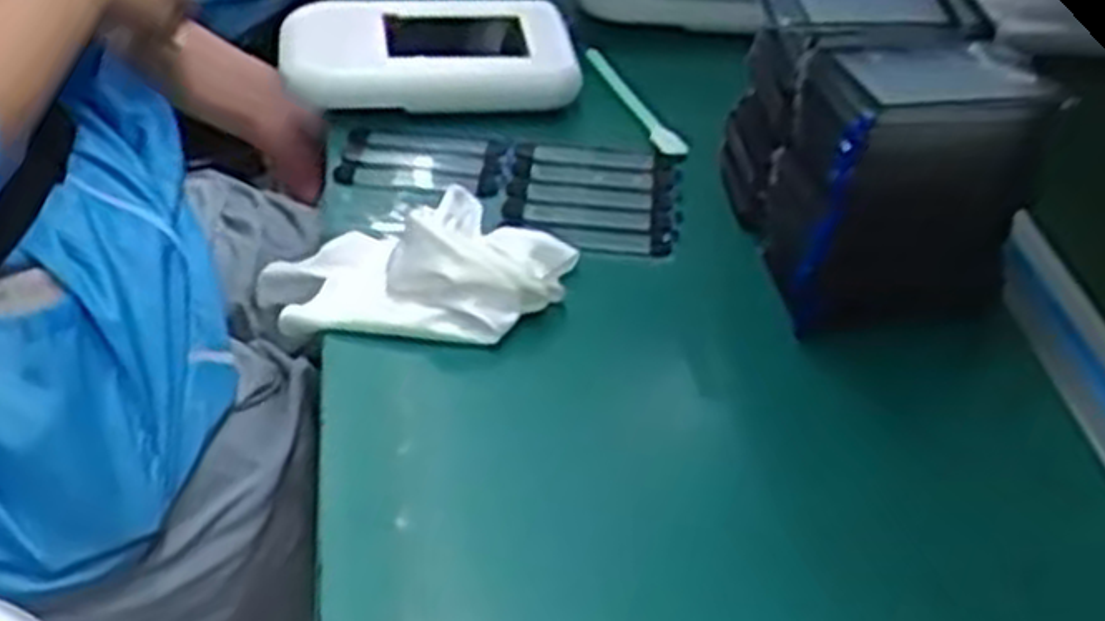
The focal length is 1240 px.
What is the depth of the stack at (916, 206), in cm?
55.4
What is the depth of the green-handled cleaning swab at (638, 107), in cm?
67.2
